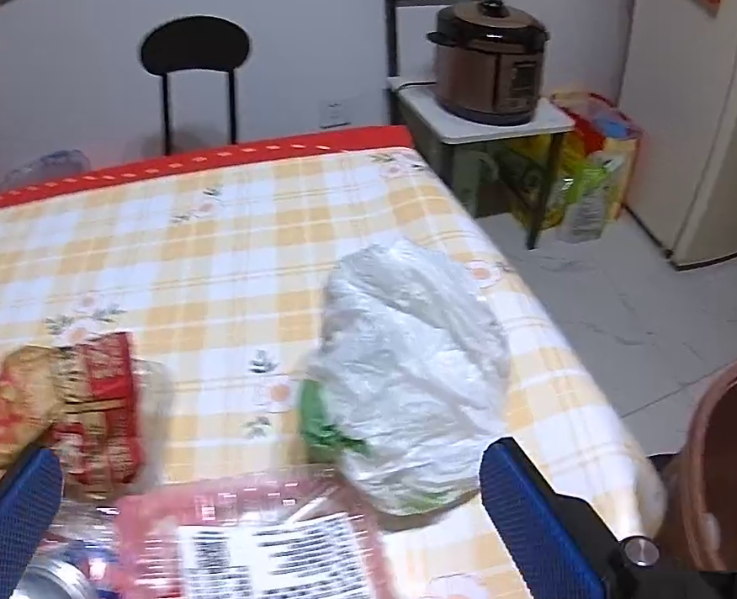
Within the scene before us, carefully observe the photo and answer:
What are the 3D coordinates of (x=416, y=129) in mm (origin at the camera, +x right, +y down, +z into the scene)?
(140, -451, 1336)

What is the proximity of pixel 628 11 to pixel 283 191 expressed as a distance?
5.307ft

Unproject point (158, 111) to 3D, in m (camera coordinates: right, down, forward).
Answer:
(-0.544, -0.508, 1.237)

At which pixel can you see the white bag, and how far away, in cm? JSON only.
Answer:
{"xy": [408, 374], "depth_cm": 23.4}

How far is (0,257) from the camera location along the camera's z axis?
0.438 metres

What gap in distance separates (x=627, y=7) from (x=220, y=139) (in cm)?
143.2

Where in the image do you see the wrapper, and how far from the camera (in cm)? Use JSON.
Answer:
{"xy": [50, 416], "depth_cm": 20.8}

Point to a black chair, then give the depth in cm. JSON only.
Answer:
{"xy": [195, 43], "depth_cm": 87.0}

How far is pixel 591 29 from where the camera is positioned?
56.65 inches

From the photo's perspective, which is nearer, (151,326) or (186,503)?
(186,503)

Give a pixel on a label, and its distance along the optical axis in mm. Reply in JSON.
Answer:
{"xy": [270, 576], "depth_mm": 198}

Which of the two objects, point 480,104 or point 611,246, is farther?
point 611,246

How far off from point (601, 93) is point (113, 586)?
1.935 meters

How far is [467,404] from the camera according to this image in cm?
24.2

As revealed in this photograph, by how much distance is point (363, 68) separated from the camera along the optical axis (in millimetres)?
1352

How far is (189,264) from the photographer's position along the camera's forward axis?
16.62 inches

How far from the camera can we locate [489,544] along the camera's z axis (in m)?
0.254

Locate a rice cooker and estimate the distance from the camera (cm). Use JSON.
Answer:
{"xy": [491, 68], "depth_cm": 104.5}

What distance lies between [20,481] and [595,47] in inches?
73.63

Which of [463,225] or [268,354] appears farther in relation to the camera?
[463,225]

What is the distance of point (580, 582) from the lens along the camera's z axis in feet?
0.233

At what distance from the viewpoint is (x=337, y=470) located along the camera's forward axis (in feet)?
0.818
